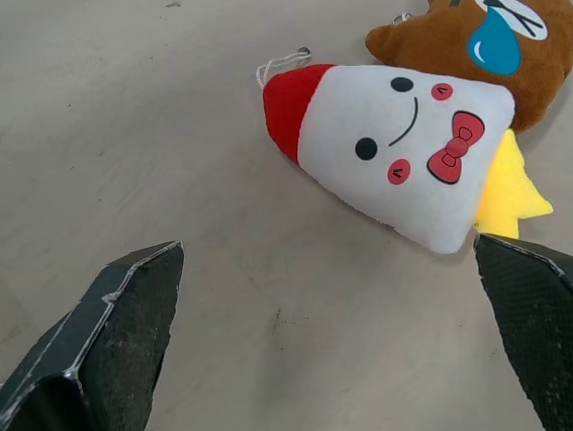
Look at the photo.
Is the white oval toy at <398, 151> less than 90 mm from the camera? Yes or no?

No.

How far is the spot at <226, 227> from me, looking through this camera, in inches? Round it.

Depth: 7 in.

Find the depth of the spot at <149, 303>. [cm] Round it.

8 cm.

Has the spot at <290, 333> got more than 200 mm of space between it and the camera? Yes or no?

No.

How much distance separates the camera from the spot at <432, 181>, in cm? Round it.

The camera is 15 cm from the spot at <432, 181>.

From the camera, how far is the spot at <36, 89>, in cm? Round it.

It's roughly 21 cm from the lens.

